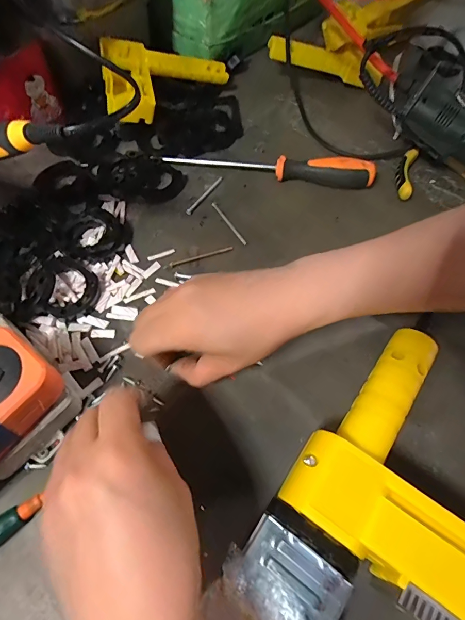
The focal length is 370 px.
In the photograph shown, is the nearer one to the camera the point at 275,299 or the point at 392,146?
the point at 275,299

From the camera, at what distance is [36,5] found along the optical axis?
0.379m

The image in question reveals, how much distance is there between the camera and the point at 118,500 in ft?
0.532

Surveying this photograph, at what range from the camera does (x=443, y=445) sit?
27.4 cm

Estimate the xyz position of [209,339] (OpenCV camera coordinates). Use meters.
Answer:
(-0.014, 0.018, 0.229)

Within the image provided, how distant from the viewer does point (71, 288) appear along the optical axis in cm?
32.9

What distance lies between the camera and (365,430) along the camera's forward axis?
236 mm

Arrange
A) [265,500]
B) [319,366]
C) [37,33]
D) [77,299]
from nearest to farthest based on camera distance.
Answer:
[265,500]
[319,366]
[77,299]
[37,33]

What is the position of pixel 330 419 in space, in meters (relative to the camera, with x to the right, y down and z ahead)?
(0.074, 0.083, 0.278)

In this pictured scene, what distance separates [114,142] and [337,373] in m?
0.357

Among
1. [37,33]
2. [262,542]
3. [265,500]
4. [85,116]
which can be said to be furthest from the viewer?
[85,116]

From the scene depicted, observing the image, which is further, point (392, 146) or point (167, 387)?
point (392, 146)

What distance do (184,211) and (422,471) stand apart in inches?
12.23

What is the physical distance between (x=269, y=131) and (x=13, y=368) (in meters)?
0.377

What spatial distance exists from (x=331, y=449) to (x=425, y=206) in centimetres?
30.0

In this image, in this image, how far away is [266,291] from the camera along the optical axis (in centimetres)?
23.0

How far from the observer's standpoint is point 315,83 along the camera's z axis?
47.8 cm

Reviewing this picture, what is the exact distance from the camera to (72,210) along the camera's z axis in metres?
0.392

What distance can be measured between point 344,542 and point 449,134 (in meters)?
0.380

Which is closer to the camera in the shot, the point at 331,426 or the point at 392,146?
the point at 331,426

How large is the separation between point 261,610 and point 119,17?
63.4 centimetres

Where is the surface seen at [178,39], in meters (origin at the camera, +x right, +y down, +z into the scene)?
(-0.072, -0.359, 0.488)

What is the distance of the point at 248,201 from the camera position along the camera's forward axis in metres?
0.395
